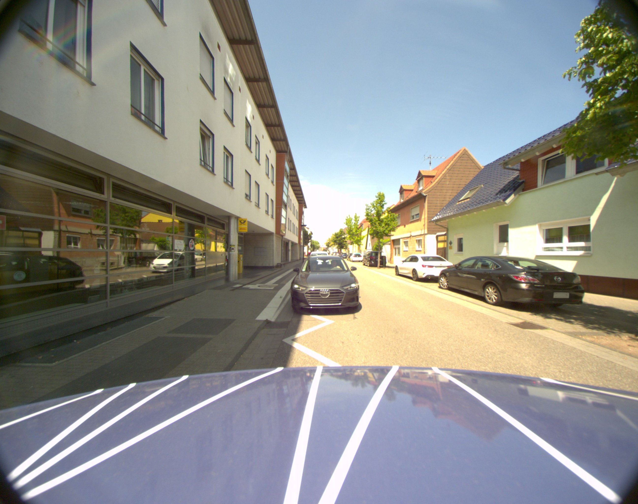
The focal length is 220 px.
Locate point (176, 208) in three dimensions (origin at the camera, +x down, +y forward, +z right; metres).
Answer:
(-1.58, 7.73, -4.96)

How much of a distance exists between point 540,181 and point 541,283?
7.61 meters

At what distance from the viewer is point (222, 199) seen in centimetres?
885

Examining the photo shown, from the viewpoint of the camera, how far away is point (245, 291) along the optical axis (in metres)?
8.52

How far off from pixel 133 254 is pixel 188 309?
97.5 inches

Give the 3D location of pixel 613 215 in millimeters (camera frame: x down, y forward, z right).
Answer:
(-1298, 7519, 9827)

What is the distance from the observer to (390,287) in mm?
10579

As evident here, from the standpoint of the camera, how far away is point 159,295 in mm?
6836

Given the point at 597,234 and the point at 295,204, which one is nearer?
the point at 597,234

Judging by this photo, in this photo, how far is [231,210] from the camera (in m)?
9.81

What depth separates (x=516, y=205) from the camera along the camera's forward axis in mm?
11199

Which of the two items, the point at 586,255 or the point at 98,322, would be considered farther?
the point at 586,255

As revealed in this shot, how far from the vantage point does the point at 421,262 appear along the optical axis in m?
11.7

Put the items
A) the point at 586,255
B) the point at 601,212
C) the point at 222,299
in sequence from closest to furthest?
the point at 222,299 → the point at 601,212 → the point at 586,255

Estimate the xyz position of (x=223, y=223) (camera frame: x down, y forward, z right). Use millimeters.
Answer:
(-1661, 11877, -5115)

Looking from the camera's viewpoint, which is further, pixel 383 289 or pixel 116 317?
pixel 383 289

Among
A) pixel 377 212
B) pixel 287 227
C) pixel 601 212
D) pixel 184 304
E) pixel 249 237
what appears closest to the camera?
pixel 184 304

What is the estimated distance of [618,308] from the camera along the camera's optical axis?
660 cm

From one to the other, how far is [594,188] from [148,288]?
1720 cm

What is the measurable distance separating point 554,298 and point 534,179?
7907mm

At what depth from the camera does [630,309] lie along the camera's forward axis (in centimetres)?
642

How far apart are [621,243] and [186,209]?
14.7m

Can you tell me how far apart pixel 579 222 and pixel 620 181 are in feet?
6.91
